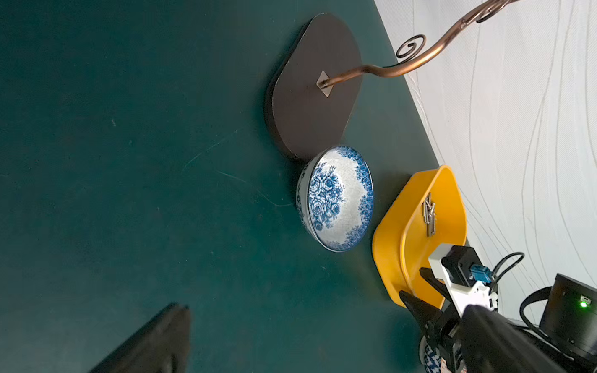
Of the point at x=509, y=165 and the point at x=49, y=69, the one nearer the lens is the point at x=49, y=69.
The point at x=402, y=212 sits 42.4 cm from the camera.
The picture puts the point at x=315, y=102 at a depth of 35.0 cm.
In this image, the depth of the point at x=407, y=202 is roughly 43.9 cm.
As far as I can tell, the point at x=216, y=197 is 28.6 cm from the camera.
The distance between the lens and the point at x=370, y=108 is 44.8 cm.
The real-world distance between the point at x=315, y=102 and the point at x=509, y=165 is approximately 45.5 cm.
